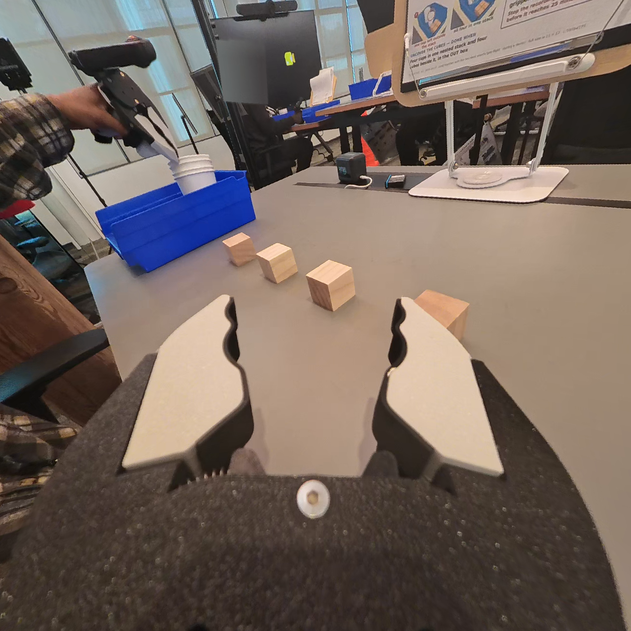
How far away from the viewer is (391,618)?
37 millimetres

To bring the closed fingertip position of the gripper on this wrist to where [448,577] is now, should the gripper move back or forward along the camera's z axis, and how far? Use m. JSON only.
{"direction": "back", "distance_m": 0.103}

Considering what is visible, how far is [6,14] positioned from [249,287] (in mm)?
5437

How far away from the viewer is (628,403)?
17.2 centimetres

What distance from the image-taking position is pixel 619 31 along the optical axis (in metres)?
0.29

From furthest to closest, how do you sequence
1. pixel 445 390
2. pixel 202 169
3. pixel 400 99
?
pixel 202 169
pixel 400 99
pixel 445 390

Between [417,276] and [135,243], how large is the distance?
1.585 ft

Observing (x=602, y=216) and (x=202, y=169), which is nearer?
(x=602, y=216)

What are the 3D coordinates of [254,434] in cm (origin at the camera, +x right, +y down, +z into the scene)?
(-4.9, 9.6, 21.3)

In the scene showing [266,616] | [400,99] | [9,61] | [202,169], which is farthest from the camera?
[9,61]

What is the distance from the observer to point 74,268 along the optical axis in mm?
2011

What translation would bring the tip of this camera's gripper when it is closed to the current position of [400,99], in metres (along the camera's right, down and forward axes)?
(0.154, -0.384, 0.337)

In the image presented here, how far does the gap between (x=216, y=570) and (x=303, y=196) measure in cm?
73.6

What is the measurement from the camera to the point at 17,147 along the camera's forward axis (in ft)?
1.30

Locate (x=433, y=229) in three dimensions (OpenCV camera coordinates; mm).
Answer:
(180, -131, 404)

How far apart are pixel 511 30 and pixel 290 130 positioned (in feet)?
8.39

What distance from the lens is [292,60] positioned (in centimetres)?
385.4

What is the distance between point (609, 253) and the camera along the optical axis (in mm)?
282

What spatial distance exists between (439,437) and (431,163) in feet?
10.53

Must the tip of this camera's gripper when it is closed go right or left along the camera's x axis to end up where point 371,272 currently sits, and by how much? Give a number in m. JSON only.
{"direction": "right", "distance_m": 0.075}

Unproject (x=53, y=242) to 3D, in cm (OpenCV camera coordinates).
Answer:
(-196.1, -54.5, 198.4)

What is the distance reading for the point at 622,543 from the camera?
12.8cm

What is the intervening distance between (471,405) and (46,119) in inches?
26.51

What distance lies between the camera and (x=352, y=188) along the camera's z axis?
65.1 centimetres

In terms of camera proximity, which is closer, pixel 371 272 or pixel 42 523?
pixel 42 523

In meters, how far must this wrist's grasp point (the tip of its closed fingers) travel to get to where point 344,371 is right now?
0.12

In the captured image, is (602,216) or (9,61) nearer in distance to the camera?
(602,216)
